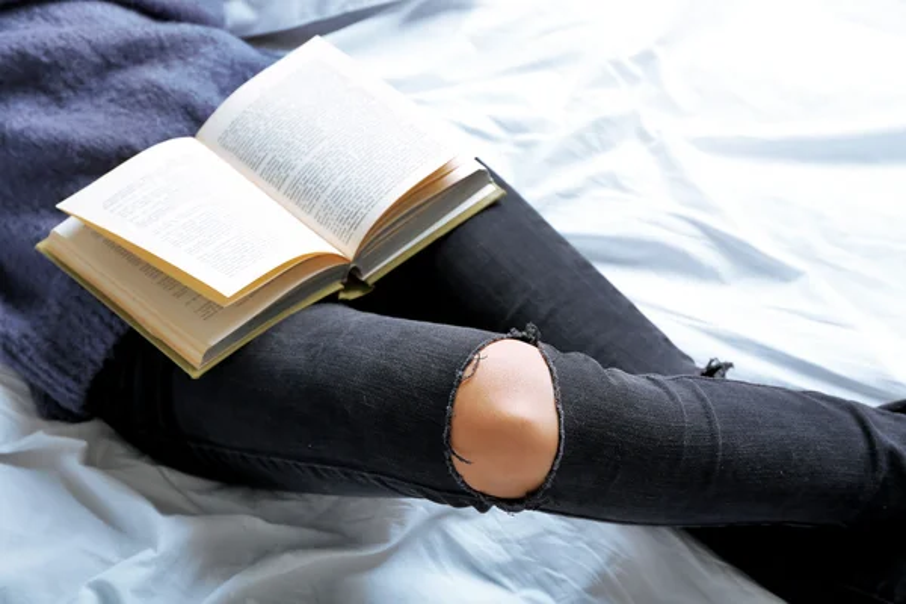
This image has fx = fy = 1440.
Question: How much distance separates the camera from the open book?
1) 926 millimeters
2) 1944 millimeters
Answer: 1

Question: Work out how far the open book located at (269, 206) is from point (875, 370).
1) 428 millimeters
2) 1690 millimeters
3) 850 millimeters
Answer: 1

Question: Depth reading at point (745, 62)?
1) 510 millimeters
2) 1844 millimeters
3) 1202 millimeters
4) 783 millimeters
Answer: 3

Question: which one is more distant point (449, 453) or point (875, 370)
1) point (875, 370)
2) point (449, 453)
Answer: 1

Question: 400 millimeters — is point (254, 411) closer than that to the camera?
1) No
2) Yes
Answer: 1

Question: Could you tell me how far apart point (254, 411) and point (745, 62) really are?
1) 559 millimeters
2) 909 millimeters
3) 1479 millimeters
4) 344 millimeters
Answer: 1

